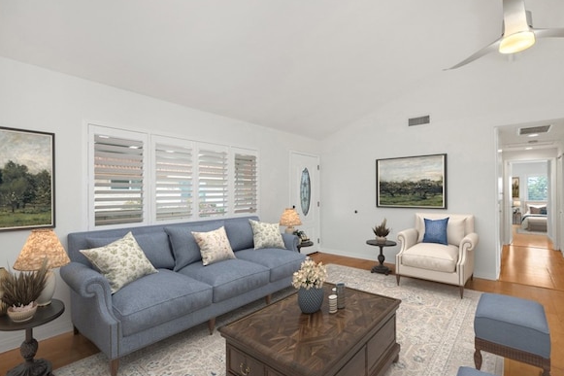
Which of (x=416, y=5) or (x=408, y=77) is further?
(x=408, y=77)

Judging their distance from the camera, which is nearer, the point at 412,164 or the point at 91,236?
the point at 91,236

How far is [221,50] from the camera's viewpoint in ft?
10.1

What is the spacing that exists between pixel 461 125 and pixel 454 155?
487 mm

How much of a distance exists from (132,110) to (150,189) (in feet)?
3.16

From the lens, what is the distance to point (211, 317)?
275 cm

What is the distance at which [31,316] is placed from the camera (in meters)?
2.10

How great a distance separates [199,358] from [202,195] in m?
2.25

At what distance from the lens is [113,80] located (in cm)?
316

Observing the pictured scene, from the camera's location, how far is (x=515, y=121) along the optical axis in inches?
157

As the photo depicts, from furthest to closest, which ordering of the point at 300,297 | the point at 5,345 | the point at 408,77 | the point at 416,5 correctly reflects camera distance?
the point at 408,77 > the point at 416,5 > the point at 5,345 > the point at 300,297

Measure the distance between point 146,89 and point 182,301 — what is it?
2.47m

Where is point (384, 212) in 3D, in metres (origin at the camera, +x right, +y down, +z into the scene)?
(1.96, 0.46, 5.27)

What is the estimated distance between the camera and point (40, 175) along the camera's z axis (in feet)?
9.07

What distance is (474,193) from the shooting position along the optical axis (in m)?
4.35

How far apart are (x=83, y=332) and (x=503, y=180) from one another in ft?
26.6

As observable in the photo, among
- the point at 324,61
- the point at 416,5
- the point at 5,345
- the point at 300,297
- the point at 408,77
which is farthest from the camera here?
the point at 408,77

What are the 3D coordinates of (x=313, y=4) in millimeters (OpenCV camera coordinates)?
(307, -1782, 2766)

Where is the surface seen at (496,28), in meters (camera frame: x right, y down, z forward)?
(2.71, -2.01, 3.49)

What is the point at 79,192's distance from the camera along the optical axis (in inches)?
118

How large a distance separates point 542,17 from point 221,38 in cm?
390

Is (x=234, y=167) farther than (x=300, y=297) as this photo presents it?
Yes

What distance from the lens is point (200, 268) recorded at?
306 cm
